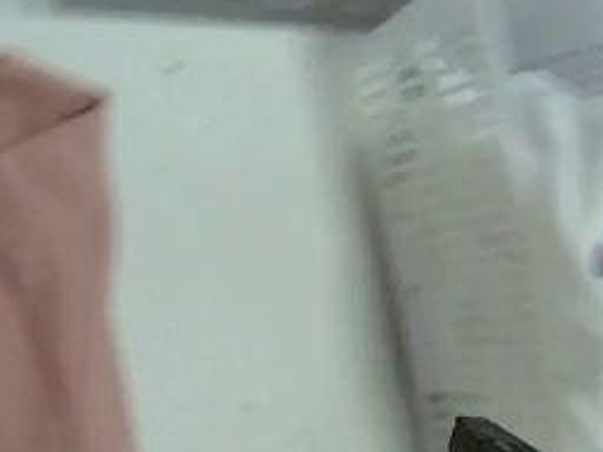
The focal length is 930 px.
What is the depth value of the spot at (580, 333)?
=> About 44.5 centimeters.
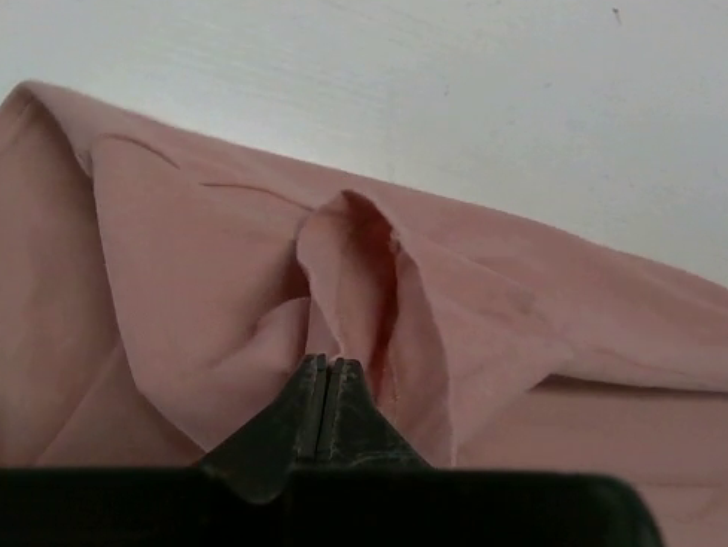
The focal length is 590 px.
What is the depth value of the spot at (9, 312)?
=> About 23.0 centimeters.
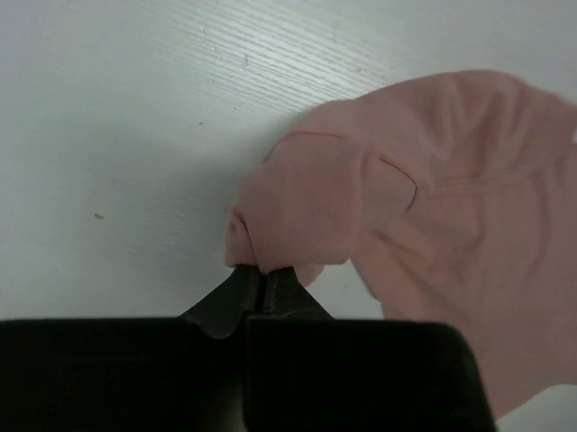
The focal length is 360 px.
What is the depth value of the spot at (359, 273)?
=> About 28.0 centimeters.
